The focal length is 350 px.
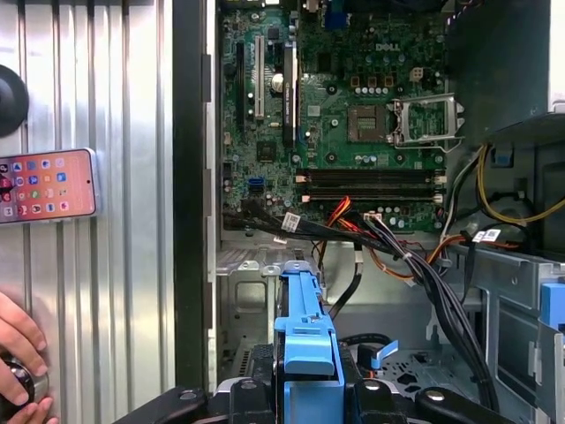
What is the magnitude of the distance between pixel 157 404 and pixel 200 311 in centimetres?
13.4

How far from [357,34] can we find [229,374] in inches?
14.87

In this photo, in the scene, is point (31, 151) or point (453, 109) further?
point (31, 151)

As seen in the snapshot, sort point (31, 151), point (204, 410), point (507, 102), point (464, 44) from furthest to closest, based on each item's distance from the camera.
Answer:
point (31, 151) > point (464, 44) > point (507, 102) > point (204, 410)

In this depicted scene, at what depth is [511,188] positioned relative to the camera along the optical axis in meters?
0.394

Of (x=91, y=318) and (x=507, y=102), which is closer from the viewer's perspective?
(x=507, y=102)

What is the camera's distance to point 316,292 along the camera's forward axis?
191 mm

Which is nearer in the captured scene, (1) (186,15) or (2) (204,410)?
(2) (204,410)

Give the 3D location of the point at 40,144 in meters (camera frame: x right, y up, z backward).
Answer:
(-0.277, 0.082, -0.400)

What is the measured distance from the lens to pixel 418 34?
0.379 metres

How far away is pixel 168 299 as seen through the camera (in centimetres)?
40.4

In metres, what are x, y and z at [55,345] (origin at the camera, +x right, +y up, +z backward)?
(-0.266, -0.153, -0.409)

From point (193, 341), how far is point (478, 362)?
0.724 ft

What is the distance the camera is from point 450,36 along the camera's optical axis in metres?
0.378

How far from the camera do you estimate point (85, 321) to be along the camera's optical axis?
40.8 centimetres

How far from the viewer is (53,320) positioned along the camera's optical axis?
408 millimetres

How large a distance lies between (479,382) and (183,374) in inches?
8.88

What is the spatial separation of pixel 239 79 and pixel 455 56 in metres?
0.232

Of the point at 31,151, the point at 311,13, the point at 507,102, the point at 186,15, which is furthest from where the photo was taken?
the point at 31,151

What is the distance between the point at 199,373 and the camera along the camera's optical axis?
9.12 inches

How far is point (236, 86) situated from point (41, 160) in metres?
0.235

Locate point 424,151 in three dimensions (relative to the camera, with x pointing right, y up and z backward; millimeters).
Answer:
(157, 70, -382)

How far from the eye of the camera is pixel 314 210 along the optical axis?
1.262 feet
